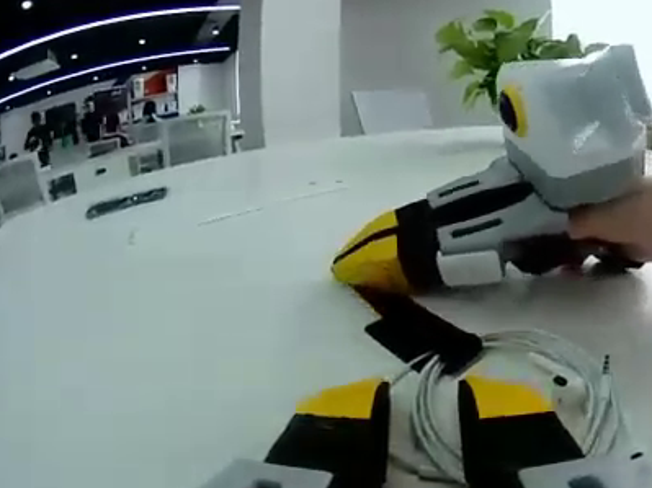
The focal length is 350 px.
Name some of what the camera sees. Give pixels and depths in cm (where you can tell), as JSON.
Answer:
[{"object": "white worktop", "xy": [125, 317]}, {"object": "coiled wired earphones", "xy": [428, 425], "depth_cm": 10.5}, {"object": "black Velcro strap", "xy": [422, 333], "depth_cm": 15.3}]

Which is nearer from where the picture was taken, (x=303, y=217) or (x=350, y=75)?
(x=303, y=217)

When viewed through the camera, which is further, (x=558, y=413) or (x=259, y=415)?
(x=259, y=415)

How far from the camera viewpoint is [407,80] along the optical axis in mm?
2792

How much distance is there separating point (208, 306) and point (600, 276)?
0.819 ft

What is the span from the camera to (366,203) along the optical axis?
363 mm

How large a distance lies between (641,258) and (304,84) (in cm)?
278.8

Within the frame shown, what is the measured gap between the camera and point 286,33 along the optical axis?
7.697 feet

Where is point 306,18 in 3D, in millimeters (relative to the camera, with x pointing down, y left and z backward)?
(-1781, 266, -2362)

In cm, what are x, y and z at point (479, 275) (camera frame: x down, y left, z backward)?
(1.6, -7.5, -15.8)

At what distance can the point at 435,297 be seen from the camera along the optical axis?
183 mm

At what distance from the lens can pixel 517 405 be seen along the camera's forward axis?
7.9cm

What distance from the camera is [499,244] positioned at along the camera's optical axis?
147 millimetres

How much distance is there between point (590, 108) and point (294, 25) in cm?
281.2

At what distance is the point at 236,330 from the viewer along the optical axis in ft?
0.589

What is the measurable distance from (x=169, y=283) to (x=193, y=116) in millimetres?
1975

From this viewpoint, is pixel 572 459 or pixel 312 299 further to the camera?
pixel 312 299

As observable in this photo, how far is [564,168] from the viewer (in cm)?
12.0
